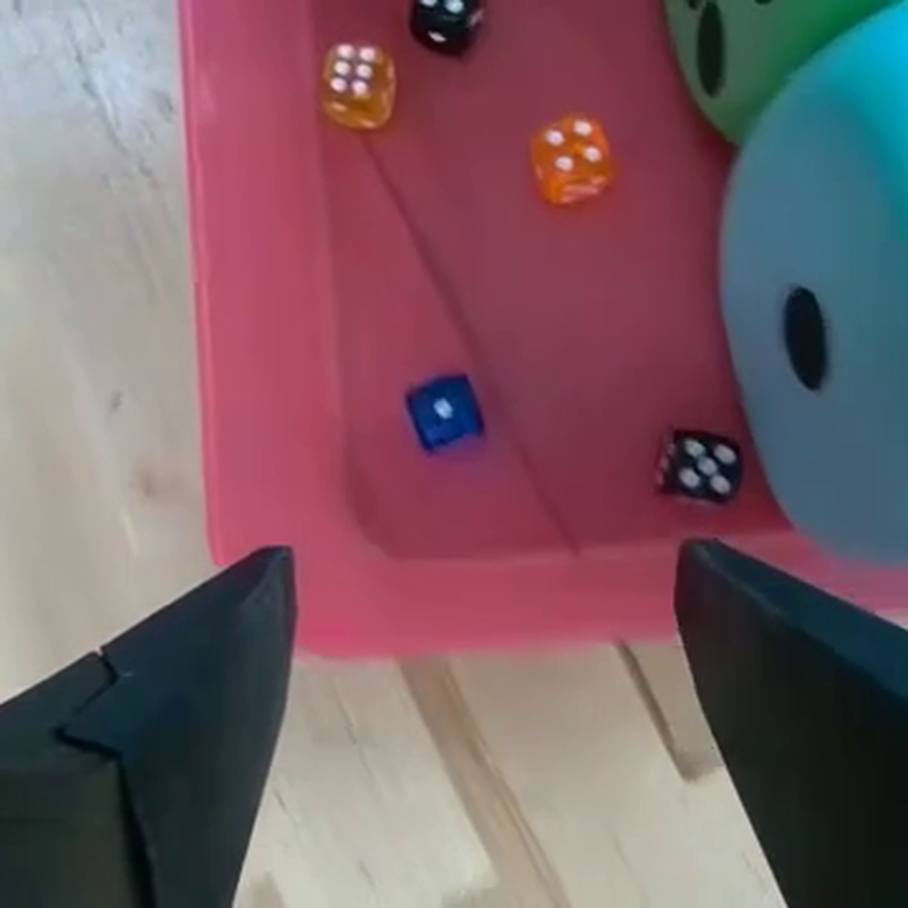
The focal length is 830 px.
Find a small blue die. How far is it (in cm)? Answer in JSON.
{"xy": [445, 412], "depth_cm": 17.5}
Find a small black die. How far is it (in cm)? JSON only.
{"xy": [702, 465], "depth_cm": 17.2}
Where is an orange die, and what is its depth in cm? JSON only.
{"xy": [573, 167], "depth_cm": 17.8}
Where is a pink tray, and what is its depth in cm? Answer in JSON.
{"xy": [394, 268], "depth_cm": 18.6}
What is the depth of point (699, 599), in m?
0.100
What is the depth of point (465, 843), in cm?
17.2
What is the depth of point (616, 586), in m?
0.175
